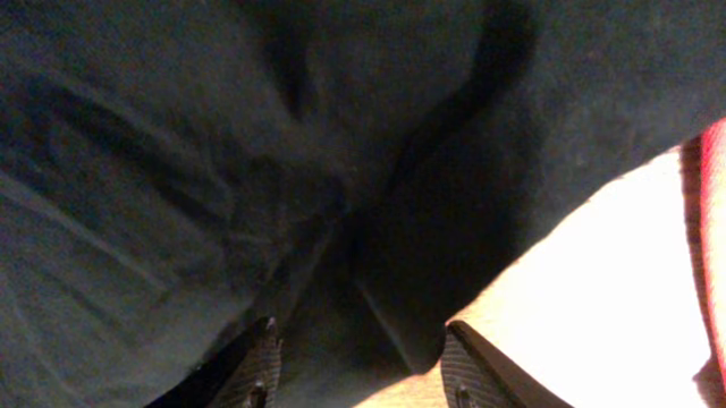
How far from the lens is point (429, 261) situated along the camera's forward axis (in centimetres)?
12.8

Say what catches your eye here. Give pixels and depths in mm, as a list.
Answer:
- black cloth (228,136): 123 mm

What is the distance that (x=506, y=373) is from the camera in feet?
0.211

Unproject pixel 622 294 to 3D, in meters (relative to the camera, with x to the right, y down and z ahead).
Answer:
(0.088, 0.031, 0.123)

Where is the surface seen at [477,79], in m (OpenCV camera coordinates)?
(0.034, -0.035, 0.105)

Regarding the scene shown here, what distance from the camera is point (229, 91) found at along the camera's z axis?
11.6 cm

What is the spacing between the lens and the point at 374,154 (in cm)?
12.0

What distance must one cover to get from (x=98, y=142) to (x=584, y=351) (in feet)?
0.621

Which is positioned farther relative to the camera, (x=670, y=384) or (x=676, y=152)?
(x=670, y=384)

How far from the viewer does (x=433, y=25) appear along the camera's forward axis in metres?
0.102

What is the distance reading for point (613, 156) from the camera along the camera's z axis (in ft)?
0.352

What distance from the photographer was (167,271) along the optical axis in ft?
0.470

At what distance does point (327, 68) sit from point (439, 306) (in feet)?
0.296

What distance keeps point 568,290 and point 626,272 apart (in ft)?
0.060

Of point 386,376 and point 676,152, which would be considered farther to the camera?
point 386,376

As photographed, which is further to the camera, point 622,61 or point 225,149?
point 225,149

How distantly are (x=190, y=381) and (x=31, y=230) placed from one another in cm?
13.2

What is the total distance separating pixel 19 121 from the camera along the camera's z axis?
127mm
